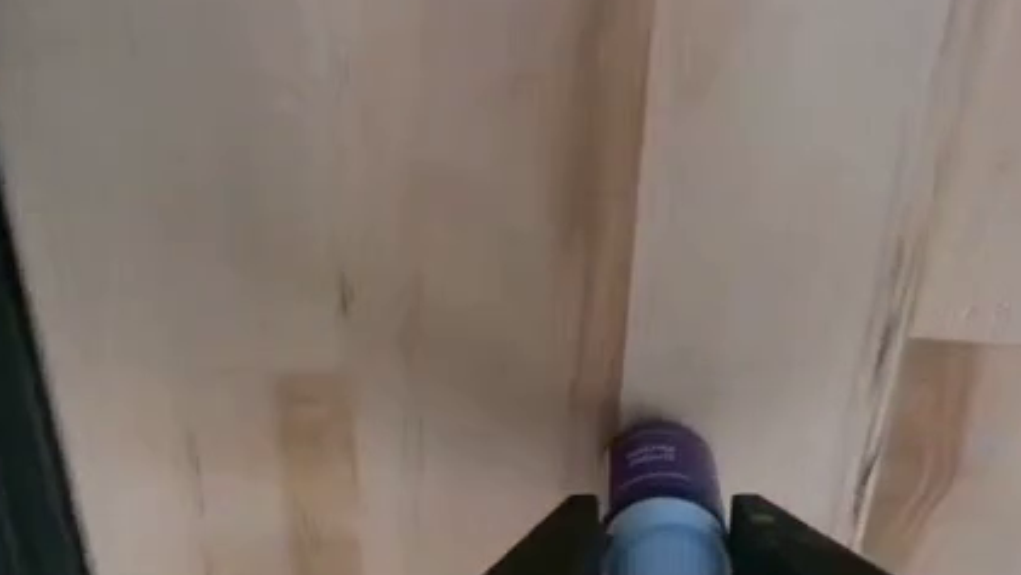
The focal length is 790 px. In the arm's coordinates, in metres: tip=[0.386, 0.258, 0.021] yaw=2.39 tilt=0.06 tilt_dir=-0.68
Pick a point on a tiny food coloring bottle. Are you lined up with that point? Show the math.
Tiny food coloring bottle: pixel (658, 479)
Where the gripper would land: (673, 525)
Gap right in the image ~ -0.002 m
Gap up in the image ~ 0.006 m
Image right, in the arm's axes = (cos(yaw), sin(yaw)) = (cos(2.39), sin(2.39)) = (-0.731, 0.683)
Image up, in the arm's axes = (-sin(yaw), cos(yaw)) = (-0.683, -0.731)
Move = gap right * image right + gap up * image up = -0.002 * (-0.731, 0.683) + 0.006 * (-0.683, -0.731) = (-0.003, -0.006) m
Target = tip + move = (0.386, 0.258) + (-0.003, -0.006) = (0.383, 0.252) m
Distance to move = sqrt((-0.003)**2 + (-0.006)**2) = 0.007 m
Lined up (within 0.02 m)? 0.007 < 0.02, so yes
